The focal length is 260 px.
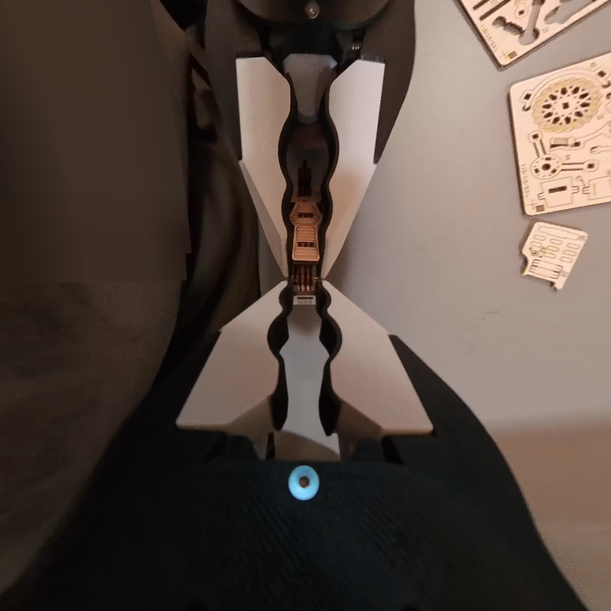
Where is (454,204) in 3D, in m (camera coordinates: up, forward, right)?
(0.074, 0.187, 0.108)

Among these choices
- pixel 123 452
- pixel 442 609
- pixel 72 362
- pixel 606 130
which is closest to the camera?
pixel 442 609

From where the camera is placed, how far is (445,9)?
0.625 ft

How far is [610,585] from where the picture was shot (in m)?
0.153

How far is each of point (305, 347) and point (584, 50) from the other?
273 mm

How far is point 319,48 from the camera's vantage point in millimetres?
123

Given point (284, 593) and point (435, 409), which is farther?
point (435, 409)

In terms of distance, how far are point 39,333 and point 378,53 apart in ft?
0.651

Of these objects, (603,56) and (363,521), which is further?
(603,56)

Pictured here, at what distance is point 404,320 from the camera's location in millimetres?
197

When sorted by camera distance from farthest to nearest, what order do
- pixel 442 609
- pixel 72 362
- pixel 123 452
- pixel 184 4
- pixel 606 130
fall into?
pixel 184 4, pixel 606 130, pixel 72 362, pixel 123 452, pixel 442 609

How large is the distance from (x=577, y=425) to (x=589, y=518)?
0.182 ft

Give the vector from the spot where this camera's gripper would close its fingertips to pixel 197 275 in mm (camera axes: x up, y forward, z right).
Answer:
(10, 56, -88)

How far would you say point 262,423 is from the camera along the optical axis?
6.9 centimetres

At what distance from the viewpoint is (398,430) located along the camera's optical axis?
0.063 metres

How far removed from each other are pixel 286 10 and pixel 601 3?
0.678 ft

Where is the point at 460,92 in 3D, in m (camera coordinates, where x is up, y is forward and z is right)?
(0.155, 0.186, 0.112)

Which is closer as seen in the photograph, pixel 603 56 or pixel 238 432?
pixel 238 432

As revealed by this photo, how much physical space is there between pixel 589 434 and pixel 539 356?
0.052m

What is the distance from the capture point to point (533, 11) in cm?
17.2

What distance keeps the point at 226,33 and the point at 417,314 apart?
0.192 meters

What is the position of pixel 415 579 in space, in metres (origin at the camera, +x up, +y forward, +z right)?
(-0.042, 0.039, 0.017)

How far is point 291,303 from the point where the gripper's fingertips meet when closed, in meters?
0.028

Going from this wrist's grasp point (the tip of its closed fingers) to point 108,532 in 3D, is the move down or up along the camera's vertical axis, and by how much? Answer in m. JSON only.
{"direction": "down", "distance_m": 0.054}

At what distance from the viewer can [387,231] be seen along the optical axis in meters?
0.202

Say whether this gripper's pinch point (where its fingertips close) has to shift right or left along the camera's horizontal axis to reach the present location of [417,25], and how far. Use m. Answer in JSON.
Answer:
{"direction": "right", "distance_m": 0.087}

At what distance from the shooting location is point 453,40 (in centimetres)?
18.8
